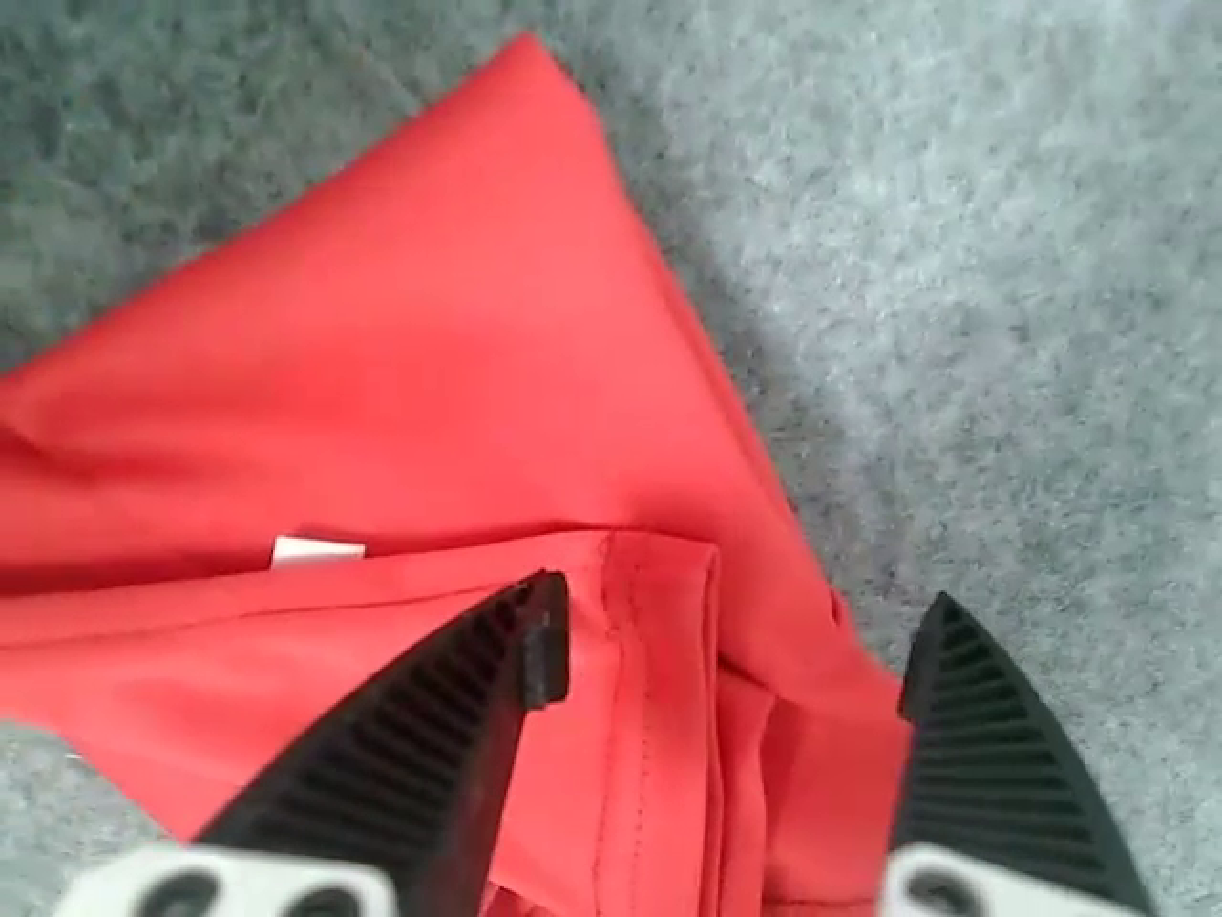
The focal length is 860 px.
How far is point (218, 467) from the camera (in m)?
0.138
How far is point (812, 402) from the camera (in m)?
0.157
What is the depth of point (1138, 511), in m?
0.168
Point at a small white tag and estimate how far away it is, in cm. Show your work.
Location: (314, 554)
Endpoints: (274, 552), (357, 542)
Size in the image = sqrt((357 - 274)^2 + (552 - 542)^2) = 84 px
True size ≈ 1.3 cm
Depth = focal length * true size / size in the image = 860 * 1.3 / 84 = 13.3 cm
